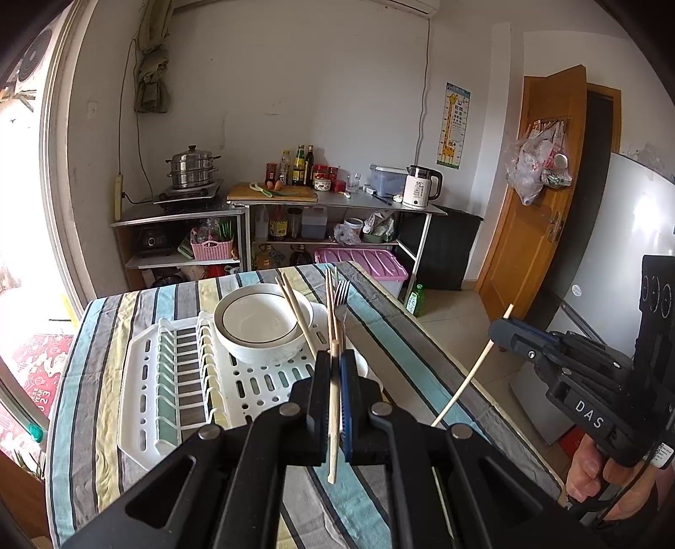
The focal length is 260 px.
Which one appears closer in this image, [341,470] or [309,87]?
[341,470]

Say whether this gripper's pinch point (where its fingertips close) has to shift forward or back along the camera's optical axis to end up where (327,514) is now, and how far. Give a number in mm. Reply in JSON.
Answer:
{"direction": "forward", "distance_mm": 82}

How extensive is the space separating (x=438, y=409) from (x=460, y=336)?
141.5 centimetres

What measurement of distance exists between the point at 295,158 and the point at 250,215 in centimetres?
47.6

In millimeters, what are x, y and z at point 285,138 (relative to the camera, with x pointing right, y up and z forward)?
(-292, 926, 1372)

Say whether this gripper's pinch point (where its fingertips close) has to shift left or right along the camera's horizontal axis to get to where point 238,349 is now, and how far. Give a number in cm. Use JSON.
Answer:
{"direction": "left", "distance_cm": 12.7}

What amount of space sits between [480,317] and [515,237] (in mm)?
682

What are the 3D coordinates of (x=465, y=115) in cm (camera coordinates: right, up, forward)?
(101.9, 134.7, 148.1)

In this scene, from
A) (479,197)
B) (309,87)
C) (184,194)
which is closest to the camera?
(184,194)

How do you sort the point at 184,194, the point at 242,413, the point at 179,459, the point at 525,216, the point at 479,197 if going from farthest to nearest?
the point at 479,197, the point at 525,216, the point at 184,194, the point at 242,413, the point at 179,459

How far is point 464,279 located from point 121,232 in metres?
2.518

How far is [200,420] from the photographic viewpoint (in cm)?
28.6

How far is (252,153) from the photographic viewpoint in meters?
1.373

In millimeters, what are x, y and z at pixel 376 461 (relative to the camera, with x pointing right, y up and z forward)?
(13, -53, 67)

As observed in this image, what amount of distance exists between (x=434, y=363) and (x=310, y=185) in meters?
1.389

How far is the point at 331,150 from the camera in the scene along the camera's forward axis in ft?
4.847

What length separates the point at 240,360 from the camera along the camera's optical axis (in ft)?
1.284

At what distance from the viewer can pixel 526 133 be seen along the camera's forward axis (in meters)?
1.195

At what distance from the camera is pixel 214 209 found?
3.554 feet

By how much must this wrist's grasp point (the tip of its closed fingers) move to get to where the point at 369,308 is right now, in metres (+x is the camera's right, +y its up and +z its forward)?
(0.079, -0.006, 0.429)

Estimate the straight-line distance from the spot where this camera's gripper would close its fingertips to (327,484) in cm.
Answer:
22.9

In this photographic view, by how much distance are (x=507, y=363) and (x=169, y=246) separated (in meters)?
2.154

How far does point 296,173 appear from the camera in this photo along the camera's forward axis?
1466 millimetres

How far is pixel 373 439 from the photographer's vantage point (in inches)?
2.76

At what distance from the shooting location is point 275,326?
1.336 feet

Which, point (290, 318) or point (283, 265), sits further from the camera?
point (283, 265)

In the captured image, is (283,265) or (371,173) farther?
(283,265)
